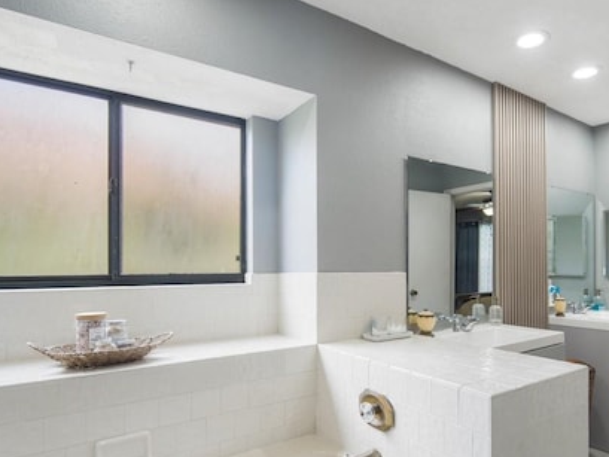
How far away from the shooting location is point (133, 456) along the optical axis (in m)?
1.63

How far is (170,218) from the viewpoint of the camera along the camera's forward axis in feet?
7.54

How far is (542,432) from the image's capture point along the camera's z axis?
1240mm

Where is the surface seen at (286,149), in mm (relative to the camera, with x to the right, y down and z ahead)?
(-79, -422, 2369)

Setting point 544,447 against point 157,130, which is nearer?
point 544,447

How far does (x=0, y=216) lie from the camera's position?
1.97 meters

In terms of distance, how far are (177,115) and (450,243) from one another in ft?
5.46

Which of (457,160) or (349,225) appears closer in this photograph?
(349,225)

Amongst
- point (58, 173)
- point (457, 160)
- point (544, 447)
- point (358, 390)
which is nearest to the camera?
point (544, 447)

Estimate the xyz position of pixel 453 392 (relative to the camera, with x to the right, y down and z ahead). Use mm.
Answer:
(479, 526, 1263)

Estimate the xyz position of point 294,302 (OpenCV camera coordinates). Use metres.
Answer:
(-0.04, 0.39, 2.21)

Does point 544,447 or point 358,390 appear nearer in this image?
point 544,447

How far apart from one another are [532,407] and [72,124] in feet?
7.29

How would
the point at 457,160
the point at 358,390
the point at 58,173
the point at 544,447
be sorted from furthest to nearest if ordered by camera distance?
the point at 457,160
the point at 58,173
the point at 358,390
the point at 544,447

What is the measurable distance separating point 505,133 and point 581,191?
1.17 metres

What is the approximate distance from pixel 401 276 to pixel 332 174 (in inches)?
26.8

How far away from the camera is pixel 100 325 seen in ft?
5.83

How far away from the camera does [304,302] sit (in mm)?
2124

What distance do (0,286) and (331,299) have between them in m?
1.36

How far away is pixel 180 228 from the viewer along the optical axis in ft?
7.61

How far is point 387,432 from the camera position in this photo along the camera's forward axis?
1.51m

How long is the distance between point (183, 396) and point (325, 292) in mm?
750

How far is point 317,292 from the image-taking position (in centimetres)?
204
